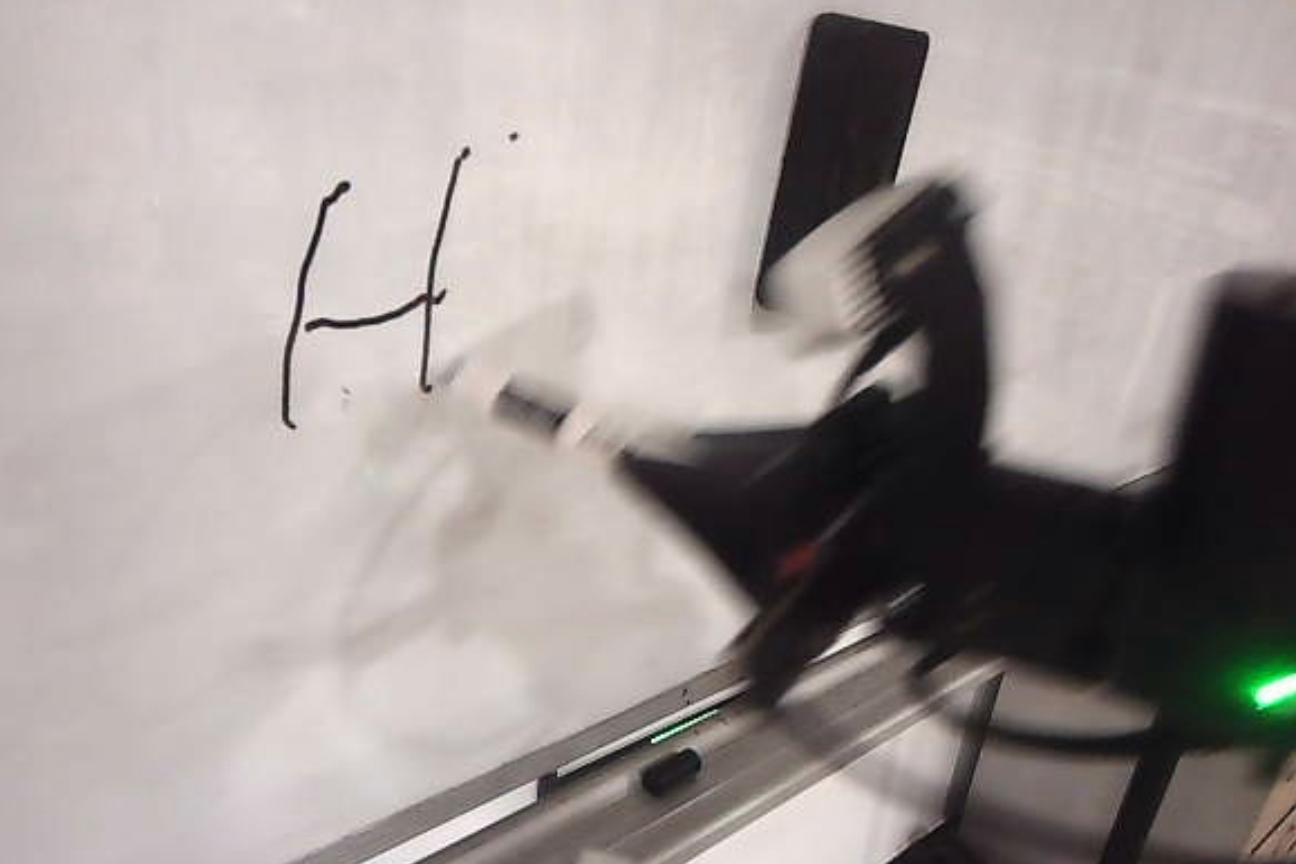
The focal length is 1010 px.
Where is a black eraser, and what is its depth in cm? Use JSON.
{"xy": [679, 766], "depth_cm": 55.4}
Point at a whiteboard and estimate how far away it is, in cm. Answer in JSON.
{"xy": [227, 634], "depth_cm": 36.0}
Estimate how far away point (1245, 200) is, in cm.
79.6
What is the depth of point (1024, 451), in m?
0.731
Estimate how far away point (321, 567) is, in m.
0.374
